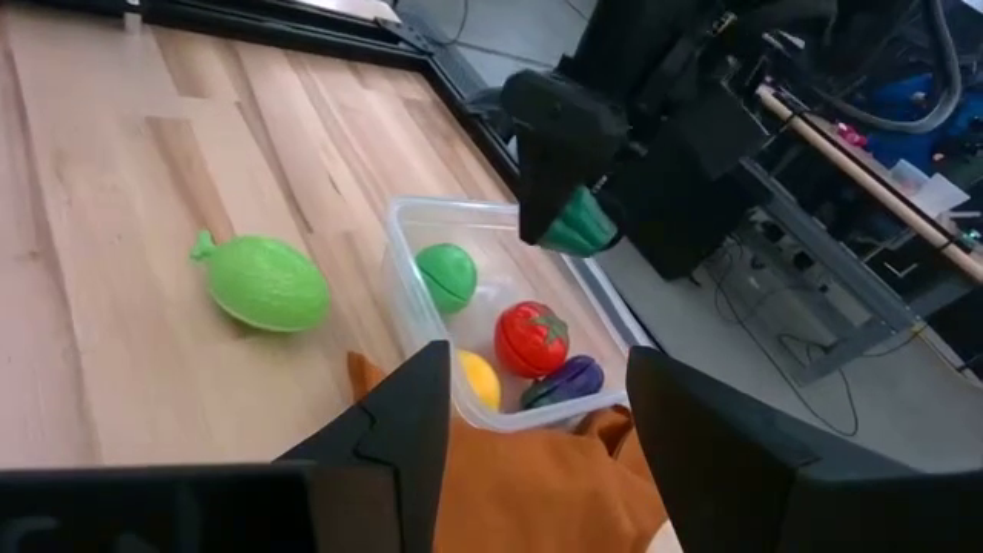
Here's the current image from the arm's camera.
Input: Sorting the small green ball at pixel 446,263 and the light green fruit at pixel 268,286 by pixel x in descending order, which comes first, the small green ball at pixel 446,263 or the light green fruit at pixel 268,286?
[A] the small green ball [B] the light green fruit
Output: A
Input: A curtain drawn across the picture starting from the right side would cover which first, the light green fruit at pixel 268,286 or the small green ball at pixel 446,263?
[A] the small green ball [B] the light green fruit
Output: A
